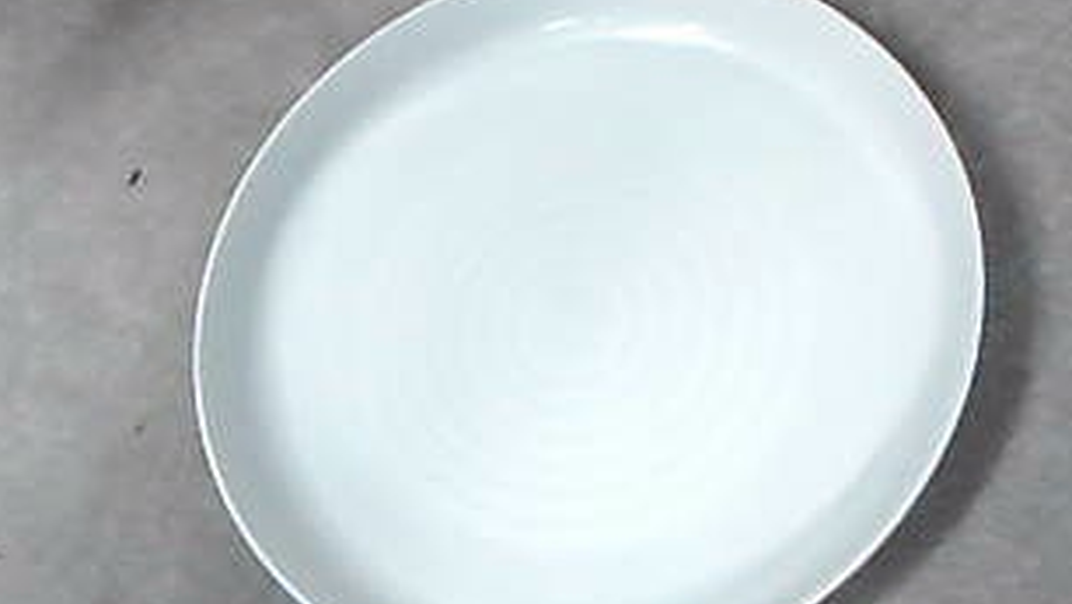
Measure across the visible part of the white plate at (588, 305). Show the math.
True size ≈ 18.4 cm
Edge pixels: (197, 324), (979, 324)
Size in the image = 979 − 197 = 782 px
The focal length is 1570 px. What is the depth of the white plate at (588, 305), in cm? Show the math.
Distance = focal length × true size / size in the image = 1570 × 18.4 / 782 = 36.9 cm
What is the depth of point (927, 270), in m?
0.346
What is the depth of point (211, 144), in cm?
44.3
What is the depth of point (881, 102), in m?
0.360
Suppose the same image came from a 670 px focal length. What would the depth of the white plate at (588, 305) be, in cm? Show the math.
Distance = focal length × true size / size in the image = 670 × 18.4 / 782 = 15.8 cm
